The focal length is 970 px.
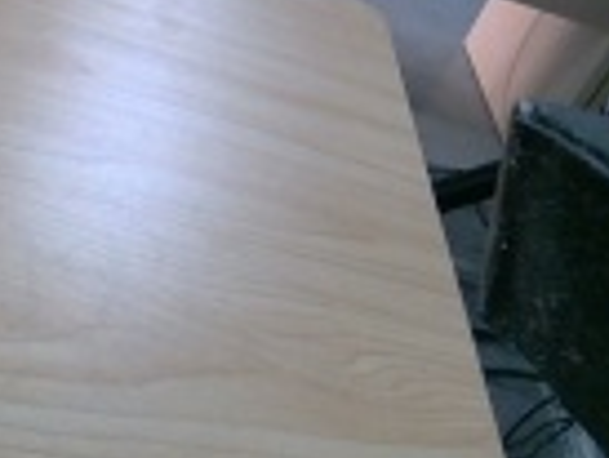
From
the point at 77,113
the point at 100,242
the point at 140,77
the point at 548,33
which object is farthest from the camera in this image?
the point at 548,33

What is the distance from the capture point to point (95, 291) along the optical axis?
1.078 feet

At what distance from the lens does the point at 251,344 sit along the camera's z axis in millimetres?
341

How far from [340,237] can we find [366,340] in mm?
54

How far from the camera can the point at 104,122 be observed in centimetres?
40.6

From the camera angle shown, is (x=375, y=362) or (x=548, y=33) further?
(x=548, y=33)

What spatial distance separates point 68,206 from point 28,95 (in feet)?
0.229

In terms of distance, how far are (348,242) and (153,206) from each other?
0.082 meters

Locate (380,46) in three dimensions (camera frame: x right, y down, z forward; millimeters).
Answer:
(41, -103, 567)

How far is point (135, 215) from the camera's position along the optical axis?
0.367 m

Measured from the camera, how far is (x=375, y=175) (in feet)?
1.499

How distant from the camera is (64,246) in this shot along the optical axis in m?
0.338

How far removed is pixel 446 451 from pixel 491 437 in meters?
0.022

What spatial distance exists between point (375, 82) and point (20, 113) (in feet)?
0.688

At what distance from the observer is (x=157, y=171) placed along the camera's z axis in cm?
39.4

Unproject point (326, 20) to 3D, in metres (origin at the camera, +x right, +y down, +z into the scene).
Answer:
(0.012, -0.120, 0.569)

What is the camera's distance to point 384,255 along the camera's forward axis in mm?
412

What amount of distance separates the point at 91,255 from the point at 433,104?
1.688 metres

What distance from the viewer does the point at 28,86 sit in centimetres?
40.3

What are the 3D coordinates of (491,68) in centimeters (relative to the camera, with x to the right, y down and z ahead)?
(36.2, -32.7, 207.9)

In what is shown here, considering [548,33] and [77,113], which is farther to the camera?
[548,33]

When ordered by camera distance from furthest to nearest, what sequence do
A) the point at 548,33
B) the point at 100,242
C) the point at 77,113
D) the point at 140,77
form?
the point at 548,33 → the point at 140,77 → the point at 77,113 → the point at 100,242
